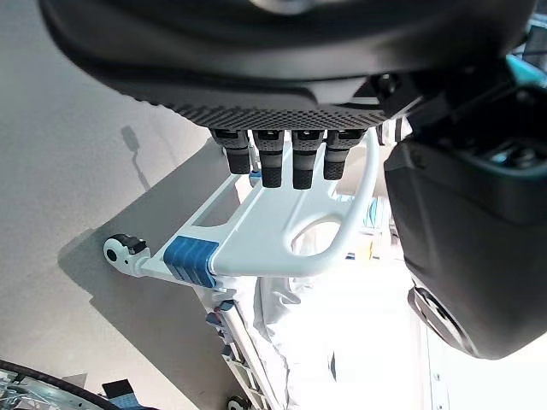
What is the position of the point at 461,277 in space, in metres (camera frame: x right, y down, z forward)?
(0.044, 0.016, 0.066)

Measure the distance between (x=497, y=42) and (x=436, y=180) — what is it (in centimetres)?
2.7

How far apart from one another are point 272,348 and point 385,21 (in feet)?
2.56

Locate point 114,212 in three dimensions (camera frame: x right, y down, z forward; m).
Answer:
(-0.531, -0.007, 0.804)

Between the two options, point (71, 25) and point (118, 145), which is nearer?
point (71, 25)

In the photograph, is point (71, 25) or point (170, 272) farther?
point (170, 272)

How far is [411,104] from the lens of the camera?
0.199 ft

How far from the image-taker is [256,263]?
52.4 centimetres

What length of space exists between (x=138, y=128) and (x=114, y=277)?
0.49 metres

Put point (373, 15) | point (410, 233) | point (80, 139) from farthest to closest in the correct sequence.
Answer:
1. point (80, 139)
2. point (410, 233)
3. point (373, 15)

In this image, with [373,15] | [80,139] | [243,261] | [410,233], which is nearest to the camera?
[373,15]

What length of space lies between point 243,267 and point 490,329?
48.5cm

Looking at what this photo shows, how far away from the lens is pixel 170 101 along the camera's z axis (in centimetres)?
6.0

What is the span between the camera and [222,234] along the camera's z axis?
1.964 feet

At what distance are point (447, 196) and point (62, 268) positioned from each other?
2.963 ft

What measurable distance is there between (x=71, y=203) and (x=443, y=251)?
885 millimetres

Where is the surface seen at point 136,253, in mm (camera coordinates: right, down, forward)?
(-432, 111, 751)

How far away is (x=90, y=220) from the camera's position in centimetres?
74.3

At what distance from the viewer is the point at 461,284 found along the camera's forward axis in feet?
0.22

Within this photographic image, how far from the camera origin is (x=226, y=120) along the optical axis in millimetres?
76

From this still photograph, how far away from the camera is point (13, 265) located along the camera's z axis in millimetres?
590

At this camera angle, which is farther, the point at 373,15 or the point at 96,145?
the point at 96,145

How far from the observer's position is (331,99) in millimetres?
61
